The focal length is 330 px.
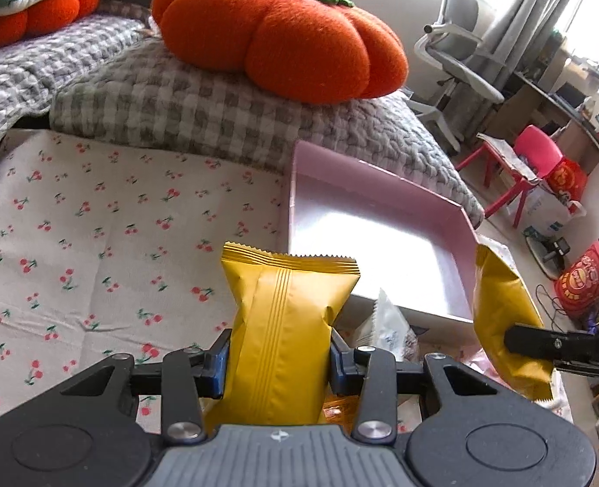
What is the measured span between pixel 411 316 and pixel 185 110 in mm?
304

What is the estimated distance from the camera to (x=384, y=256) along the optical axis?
347mm

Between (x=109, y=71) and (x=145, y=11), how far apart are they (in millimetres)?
390

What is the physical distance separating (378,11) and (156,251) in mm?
2209

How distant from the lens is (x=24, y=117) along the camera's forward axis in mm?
257

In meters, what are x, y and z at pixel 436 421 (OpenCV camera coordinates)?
(0.031, 0.038, 0.059)

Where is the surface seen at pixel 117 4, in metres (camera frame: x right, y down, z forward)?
(-0.394, -0.548, 0.488)

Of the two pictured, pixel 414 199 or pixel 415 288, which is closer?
pixel 415 288

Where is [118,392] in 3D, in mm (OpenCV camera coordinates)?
(-47, 39, 68)

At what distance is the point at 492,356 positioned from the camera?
178 millimetres

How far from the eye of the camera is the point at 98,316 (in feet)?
0.642

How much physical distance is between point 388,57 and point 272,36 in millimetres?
156

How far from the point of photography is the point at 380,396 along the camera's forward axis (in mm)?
73

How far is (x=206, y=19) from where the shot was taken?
274 mm

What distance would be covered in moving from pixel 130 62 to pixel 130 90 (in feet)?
0.220

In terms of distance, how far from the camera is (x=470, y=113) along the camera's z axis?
1839 millimetres

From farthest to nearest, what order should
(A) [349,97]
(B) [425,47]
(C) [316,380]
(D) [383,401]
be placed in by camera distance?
(B) [425,47] > (A) [349,97] > (C) [316,380] > (D) [383,401]

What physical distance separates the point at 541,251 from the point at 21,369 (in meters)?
1.955

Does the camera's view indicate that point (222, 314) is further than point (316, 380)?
Yes

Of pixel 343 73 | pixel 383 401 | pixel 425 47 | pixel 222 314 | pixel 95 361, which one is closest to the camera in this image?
pixel 383 401

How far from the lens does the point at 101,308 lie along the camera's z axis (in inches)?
7.89

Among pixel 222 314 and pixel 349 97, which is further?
pixel 349 97

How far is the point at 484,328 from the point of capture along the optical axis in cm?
18.6
